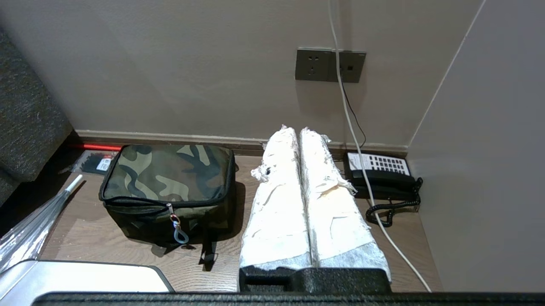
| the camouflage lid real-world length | 311mm |
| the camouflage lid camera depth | 716mm |
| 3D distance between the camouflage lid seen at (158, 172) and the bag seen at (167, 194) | 74mm |
